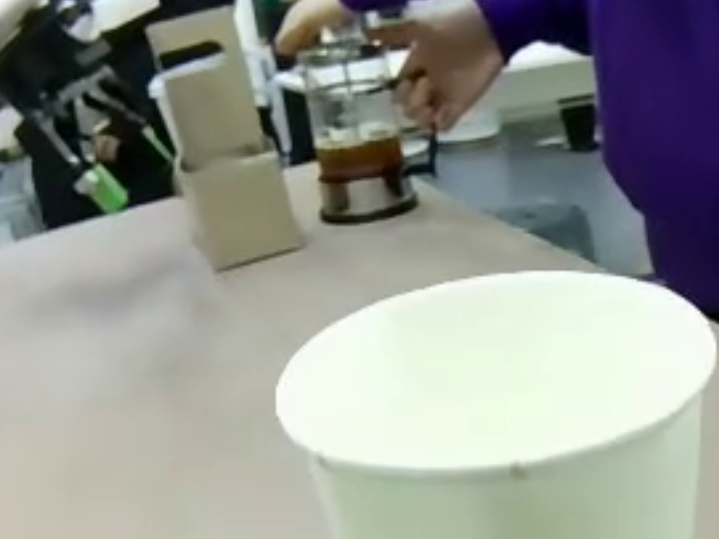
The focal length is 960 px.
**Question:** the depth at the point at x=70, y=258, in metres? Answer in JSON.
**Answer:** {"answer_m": 1.014}

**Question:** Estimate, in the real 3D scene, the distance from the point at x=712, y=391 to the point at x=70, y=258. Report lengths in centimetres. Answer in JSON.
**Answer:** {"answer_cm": 73.0}

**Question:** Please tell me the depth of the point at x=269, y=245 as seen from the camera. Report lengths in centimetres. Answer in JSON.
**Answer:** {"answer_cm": 87.7}

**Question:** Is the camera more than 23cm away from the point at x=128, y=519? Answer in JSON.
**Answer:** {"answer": true}

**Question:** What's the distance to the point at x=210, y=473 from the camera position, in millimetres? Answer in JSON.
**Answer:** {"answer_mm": 505}

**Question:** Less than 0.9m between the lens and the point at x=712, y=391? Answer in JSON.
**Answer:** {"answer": true}

